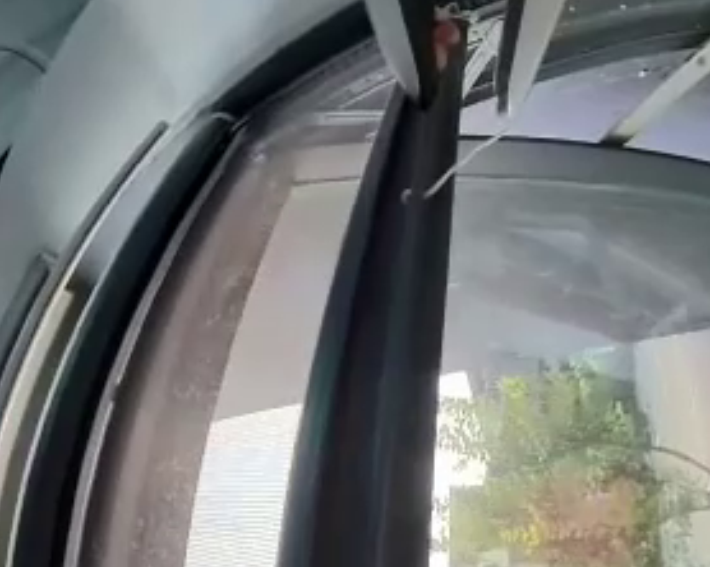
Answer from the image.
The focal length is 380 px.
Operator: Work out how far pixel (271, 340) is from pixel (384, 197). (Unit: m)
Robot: About 0.25 meters apart.
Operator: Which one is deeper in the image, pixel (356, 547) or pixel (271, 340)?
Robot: Pixel (271, 340) is the farther one.
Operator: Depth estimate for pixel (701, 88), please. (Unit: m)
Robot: It's 0.35 meters away.
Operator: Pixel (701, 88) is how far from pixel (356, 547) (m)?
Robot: Best guess: 0.57 meters.
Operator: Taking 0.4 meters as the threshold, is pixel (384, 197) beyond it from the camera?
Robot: No.
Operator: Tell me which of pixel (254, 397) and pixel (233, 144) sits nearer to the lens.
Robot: Pixel (254, 397) is nearer.
